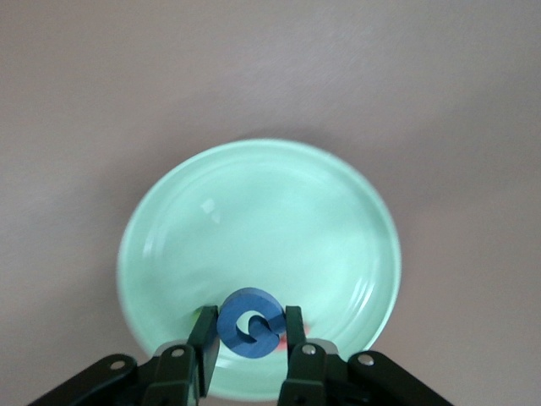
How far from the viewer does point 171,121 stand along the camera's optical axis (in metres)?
0.225

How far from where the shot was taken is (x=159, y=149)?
8.99 inches

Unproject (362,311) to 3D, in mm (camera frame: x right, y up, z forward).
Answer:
(69, -83, 251)

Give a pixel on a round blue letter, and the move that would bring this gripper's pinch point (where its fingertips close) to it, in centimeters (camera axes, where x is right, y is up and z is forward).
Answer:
[250,321], offset (0.1, 0.7, -1.8)

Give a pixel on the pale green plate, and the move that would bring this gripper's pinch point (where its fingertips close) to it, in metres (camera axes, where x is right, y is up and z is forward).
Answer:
[254,220], offset (-0.003, 0.048, 0.077)

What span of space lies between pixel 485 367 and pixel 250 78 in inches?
12.28

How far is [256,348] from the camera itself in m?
0.146

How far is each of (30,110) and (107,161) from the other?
5.8 centimetres

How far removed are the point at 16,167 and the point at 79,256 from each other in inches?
2.98

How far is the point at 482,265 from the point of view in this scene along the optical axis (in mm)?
262

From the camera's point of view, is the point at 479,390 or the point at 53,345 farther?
the point at 479,390

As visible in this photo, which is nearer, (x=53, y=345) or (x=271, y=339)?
(x=271, y=339)

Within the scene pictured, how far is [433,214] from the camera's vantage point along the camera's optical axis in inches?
9.84

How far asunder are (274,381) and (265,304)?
0.501 feet

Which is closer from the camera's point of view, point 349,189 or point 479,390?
point 349,189

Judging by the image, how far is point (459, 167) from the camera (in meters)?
0.242

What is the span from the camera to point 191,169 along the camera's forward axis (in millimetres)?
215

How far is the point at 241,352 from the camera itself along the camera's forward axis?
0.146m

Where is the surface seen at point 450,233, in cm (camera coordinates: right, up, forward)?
(13.9, -2.2, 25.4)
